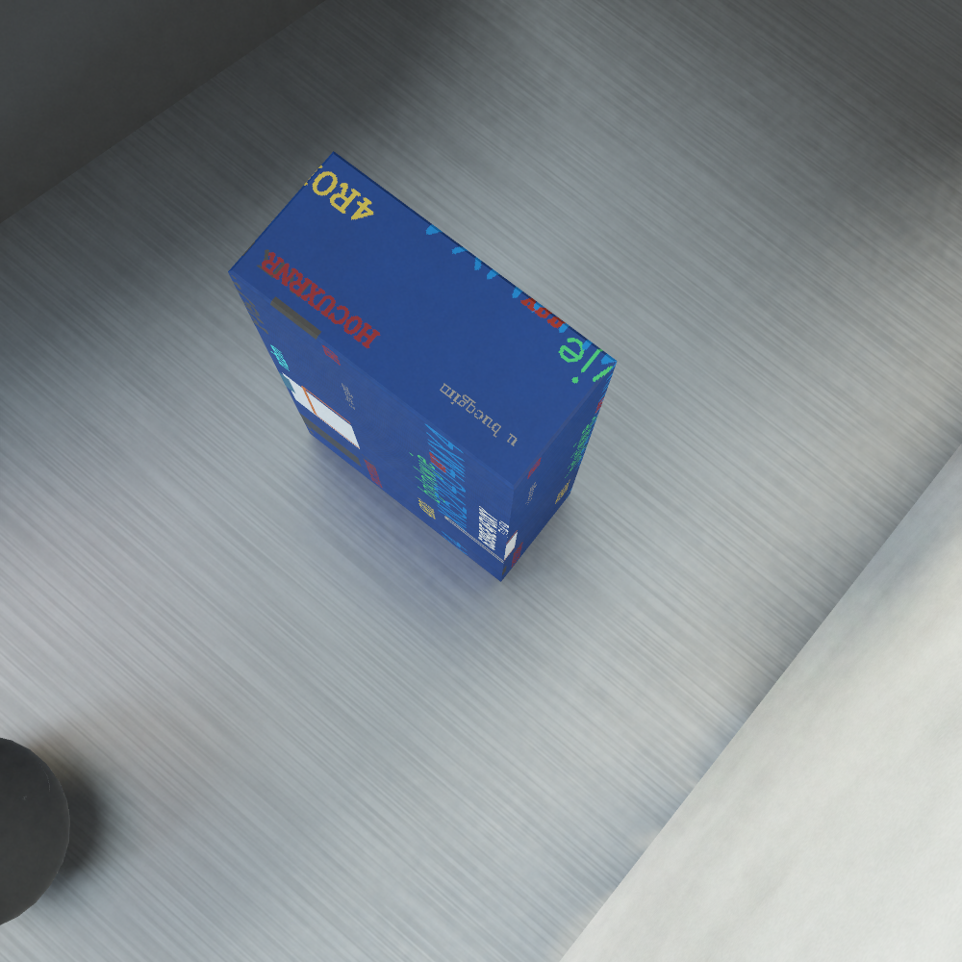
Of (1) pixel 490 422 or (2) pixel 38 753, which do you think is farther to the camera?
(2) pixel 38 753

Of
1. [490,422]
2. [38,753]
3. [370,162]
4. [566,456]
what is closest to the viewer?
[490,422]

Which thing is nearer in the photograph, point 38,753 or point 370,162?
point 38,753

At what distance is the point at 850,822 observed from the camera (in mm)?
245

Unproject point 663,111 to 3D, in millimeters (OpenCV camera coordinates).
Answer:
(68, -137, 485)

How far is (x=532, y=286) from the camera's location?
0.470m

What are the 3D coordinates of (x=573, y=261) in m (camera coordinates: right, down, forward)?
(0.034, -0.080, 0.472)

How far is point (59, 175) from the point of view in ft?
1.554

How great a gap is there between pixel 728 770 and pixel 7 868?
0.216 metres

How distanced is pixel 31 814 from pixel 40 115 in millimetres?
228

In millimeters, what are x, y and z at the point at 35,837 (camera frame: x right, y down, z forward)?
(-132, 105, 386)

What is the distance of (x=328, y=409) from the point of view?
1.248 ft

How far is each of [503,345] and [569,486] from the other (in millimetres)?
134

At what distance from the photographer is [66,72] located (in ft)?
1.406

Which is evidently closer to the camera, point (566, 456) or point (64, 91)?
point (566, 456)

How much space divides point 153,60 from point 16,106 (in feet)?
0.173

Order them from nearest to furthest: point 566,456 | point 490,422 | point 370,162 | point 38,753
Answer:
point 490,422 → point 566,456 → point 38,753 → point 370,162

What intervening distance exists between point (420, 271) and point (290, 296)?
3.1 centimetres

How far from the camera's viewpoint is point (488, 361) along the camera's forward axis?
0.301 meters

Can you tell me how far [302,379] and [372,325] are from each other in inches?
2.71

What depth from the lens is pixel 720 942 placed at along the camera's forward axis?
0.873 feet

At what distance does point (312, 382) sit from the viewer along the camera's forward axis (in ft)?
1.178

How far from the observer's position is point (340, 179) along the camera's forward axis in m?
0.310
